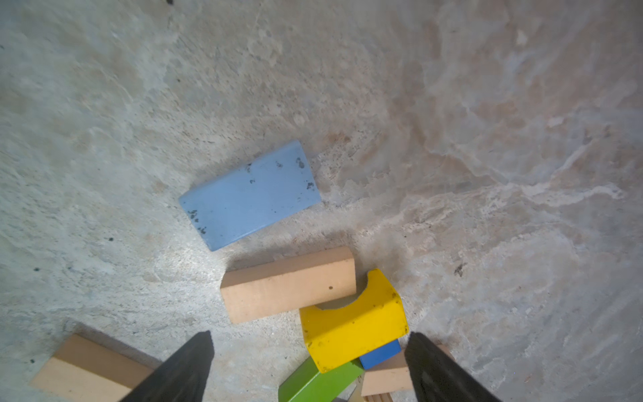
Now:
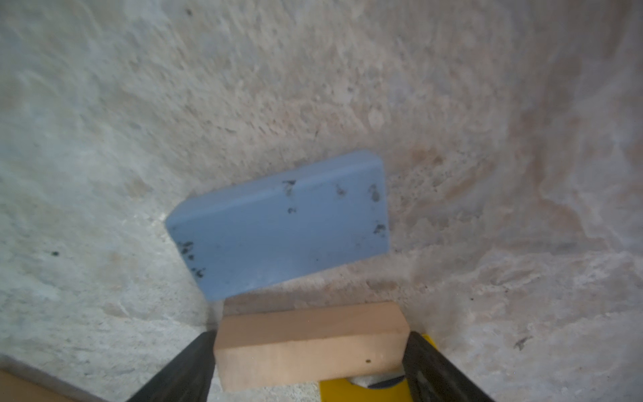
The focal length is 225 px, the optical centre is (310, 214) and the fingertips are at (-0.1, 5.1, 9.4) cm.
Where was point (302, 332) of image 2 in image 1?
[279, 271]
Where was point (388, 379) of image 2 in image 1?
[349, 301]
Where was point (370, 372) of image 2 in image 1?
[334, 298]
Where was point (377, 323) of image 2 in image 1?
[332, 257]
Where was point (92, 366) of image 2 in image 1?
[138, 325]
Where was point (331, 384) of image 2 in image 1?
[307, 312]
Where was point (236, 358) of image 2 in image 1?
[236, 294]
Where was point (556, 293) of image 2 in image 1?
[470, 223]
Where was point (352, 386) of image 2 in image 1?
[322, 311]
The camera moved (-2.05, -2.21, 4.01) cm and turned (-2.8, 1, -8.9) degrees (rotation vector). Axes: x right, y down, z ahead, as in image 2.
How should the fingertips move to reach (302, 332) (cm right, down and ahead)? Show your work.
Match in image 1: (279, 271)
Lens distortion: small
Corrected for the turn = (279, 271) rotated by (2.8, -1, 8.9) degrees = (268, 254)
Shift in y = 254 - 332 = -78 px
Pixels from centre = 254 - 214 = 40 px
Depth = (focal length * move down - pixels from centre * move ahead) / shift = (225 * (-2.21) - 40 * 4.01) / (-78) = (-497.25 - 160.4) / (-78) = -657.65 / (-78) = 8.4 cm
Right of the camera: about -0.3 cm
Down from the camera: about 4.1 cm
From the fingertips = (right, down, depth) - fingertips = (-0.3, 4.1, 8.4) - (-0.1, 5.1, 9.4) = (-0.2, -1.0, -1.0) cm
Between the fingers? maybe
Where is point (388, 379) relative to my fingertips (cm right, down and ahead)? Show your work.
Match in image 1: (349, 301)
Lens distortion: small
Corrected for the turn = (349, 301) rotated by (2.8, -1, 8.9) degrees = (332, 293)
Shift in y = 293 - 379 = -86 px
Pixels from centre = 293 - 214 = 79 px
Depth = (focal length * move down - pixels from centre * move ahead) / shift = (225 * (-2.21) - 79 * 4.01) / (-86) = (-497.25 - 316.79) / (-86) = -814.04 / (-86) = 9.5 cm
Right of the camera: about 3.3 cm
Down from the camera: about 6.5 cm
From the fingertips = (right, down, depth) - fingertips = (3.3, 6.5, 9.5) - (-0.1, 5.1, 9.4) = (3.4, 1.4, 0.1) cm
Between the fingers? maybe
